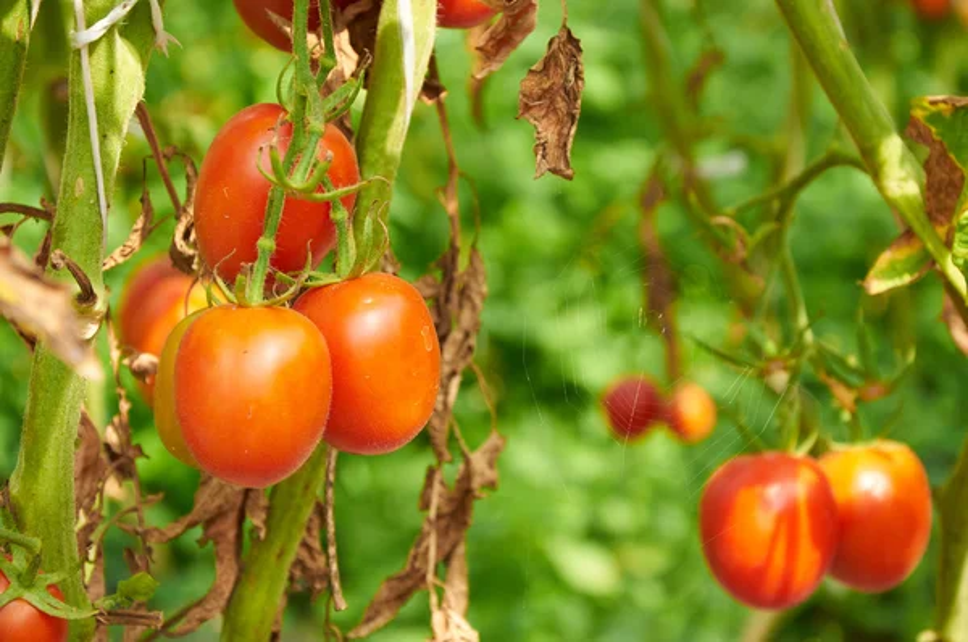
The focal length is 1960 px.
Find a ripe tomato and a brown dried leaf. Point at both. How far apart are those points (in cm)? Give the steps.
Ripe tomato: at (376, 360), depth ≈ 65.1 cm
Brown dried leaf: at (436, 533), depth ≈ 79.2 cm
Offset across the image ≈ 7.4 cm
Depth offset = 79.2 - 65.1 = 14.1 cm
Distance = sqrt(offset across the image^2 + depth offset^2) = sqrt(7.4^2 + 14.1^2) = 15.9 cm
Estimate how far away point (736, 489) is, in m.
0.941
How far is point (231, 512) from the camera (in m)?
0.737
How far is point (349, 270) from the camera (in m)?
0.661
